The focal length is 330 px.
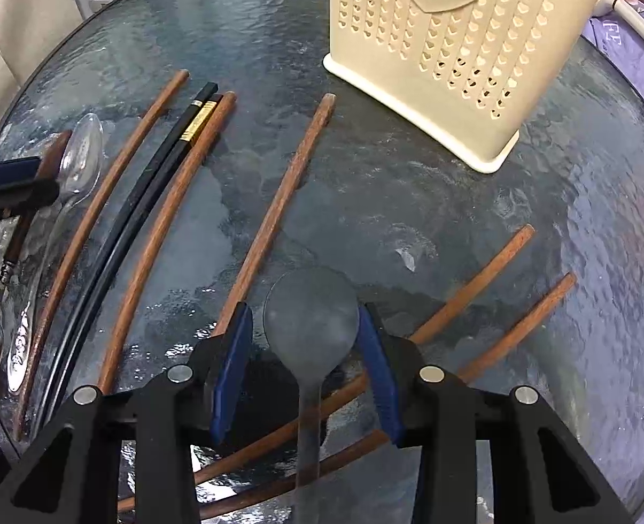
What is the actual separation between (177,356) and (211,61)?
0.657ft

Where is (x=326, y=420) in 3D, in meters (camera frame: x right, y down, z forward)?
(0.003, 0.062, 0.119)

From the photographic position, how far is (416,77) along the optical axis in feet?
0.503

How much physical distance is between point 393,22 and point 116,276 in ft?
0.621

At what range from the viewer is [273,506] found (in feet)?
0.339

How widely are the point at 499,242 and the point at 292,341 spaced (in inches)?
4.49

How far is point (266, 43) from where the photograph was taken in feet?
0.682

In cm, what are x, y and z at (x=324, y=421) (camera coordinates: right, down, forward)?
(0.1, 6.3, 11.9)

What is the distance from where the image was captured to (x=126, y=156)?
6.10 inches

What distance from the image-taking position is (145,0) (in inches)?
9.89

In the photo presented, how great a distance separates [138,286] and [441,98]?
17.7 centimetres

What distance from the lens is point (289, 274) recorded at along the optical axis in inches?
5.26

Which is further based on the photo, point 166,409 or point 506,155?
point 506,155

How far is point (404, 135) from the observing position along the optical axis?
0.175 metres

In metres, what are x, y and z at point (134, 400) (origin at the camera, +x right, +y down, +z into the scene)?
(-0.048, 0.038, 0.071)

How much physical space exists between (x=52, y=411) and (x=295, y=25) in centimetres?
31.2

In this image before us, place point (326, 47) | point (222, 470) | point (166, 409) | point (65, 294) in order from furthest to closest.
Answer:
point (326, 47)
point (65, 294)
point (222, 470)
point (166, 409)

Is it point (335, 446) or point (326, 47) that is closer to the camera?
point (335, 446)

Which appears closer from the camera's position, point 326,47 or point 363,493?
point 363,493

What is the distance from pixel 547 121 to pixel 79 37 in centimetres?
47.0

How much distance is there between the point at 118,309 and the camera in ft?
0.420

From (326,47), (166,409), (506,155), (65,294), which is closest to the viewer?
(166,409)

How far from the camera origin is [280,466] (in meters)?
0.111
